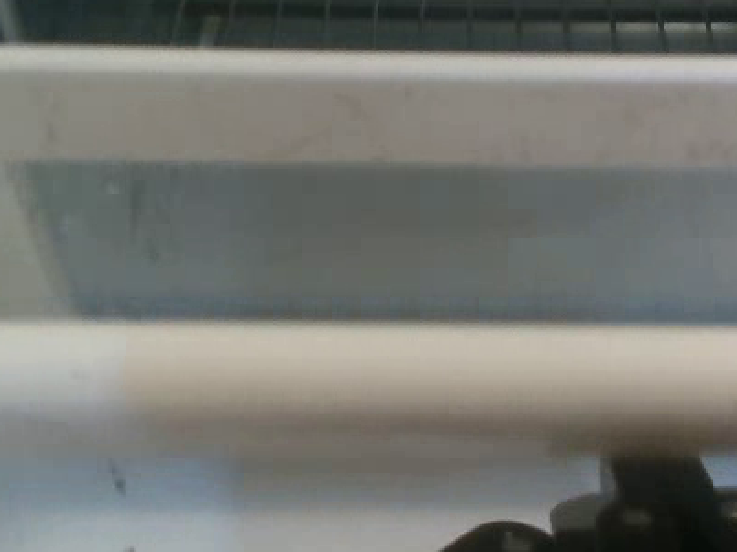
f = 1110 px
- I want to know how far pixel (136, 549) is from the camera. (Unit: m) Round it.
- 0.42 meters
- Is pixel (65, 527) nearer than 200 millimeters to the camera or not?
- no
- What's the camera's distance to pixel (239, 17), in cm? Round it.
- 61 centimeters
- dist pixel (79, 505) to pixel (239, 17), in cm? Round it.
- 29 centimeters
